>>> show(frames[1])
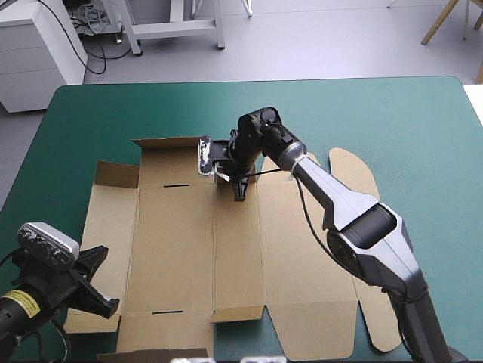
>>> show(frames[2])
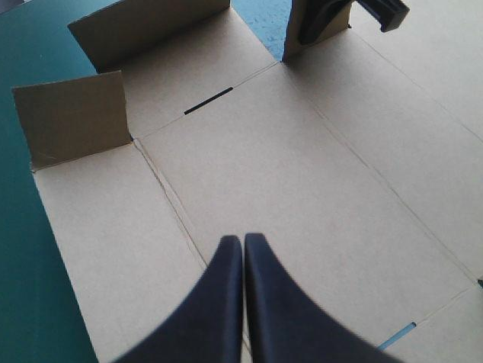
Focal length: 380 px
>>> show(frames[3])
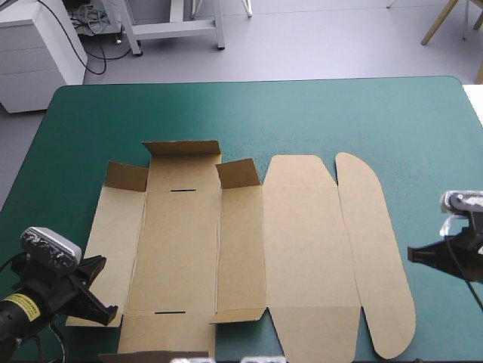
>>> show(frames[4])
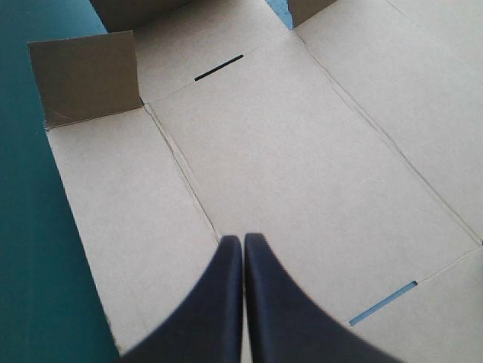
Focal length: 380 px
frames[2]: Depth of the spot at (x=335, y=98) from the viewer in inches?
Close to 15.2 inches.
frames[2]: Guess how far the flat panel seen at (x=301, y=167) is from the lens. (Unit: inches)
13.9 inches or so.
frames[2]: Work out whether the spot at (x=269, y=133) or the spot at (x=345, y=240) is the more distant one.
The spot at (x=269, y=133) sits farther back.
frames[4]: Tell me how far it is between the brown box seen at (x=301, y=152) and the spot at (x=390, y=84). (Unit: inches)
~4.3 inches
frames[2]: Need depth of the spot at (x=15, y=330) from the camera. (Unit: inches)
Roughly 12.5 inches from the viewpoint.
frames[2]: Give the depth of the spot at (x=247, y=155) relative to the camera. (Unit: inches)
14.4 inches, roughly.
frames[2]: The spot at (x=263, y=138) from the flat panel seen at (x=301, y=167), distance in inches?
~2.0 inches
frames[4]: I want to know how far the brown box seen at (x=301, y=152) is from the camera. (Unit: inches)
The brown box seen at (x=301, y=152) sits about 13.3 inches away.
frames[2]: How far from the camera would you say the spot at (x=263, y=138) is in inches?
It's about 14.7 inches away.
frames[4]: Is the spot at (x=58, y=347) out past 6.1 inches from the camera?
yes
